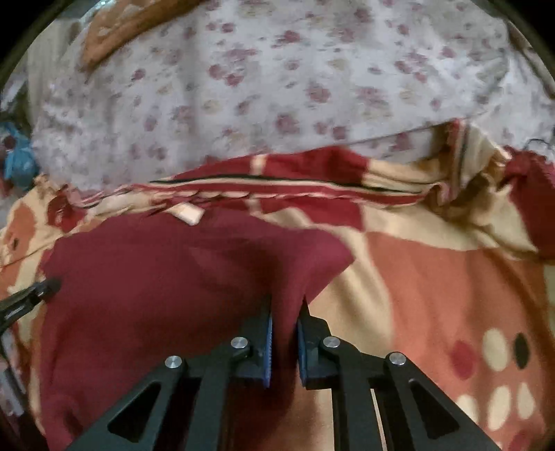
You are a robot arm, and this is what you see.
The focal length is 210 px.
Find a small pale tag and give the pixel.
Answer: x=189, y=213
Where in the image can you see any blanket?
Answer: x=450, y=295
